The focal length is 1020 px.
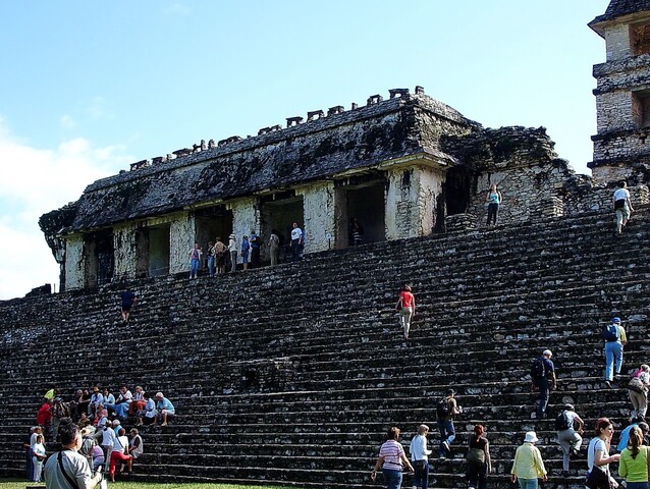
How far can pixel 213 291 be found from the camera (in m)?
24.0

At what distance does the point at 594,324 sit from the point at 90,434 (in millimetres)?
8157

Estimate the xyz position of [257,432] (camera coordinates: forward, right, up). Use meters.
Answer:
(17.06, -1.13, -3.15)

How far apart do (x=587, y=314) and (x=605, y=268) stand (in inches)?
64.8

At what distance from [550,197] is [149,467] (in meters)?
12.5

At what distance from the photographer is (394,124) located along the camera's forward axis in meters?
26.3

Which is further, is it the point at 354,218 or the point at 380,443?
the point at 354,218

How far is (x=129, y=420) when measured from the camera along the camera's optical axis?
19.0m

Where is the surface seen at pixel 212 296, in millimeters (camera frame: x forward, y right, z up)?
(23784, -2628, -1225)

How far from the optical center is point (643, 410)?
1322 centimetres

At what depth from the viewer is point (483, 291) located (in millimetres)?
18669

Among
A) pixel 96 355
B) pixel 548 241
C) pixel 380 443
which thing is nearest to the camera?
pixel 380 443

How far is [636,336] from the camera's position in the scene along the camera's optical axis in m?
15.3

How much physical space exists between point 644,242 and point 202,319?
986cm

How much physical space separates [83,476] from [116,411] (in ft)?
37.5

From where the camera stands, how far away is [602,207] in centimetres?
2233

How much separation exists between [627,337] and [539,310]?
1.99 meters

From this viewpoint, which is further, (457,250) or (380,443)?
(457,250)

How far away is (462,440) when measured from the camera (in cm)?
1450

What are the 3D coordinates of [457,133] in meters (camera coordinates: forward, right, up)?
(27.35, 3.59, 2.99)

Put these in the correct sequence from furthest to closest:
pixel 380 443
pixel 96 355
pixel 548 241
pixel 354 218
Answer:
pixel 354 218, pixel 96 355, pixel 548 241, pixel 380 443

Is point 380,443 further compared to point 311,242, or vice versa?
point 311,242

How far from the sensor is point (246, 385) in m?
18.8
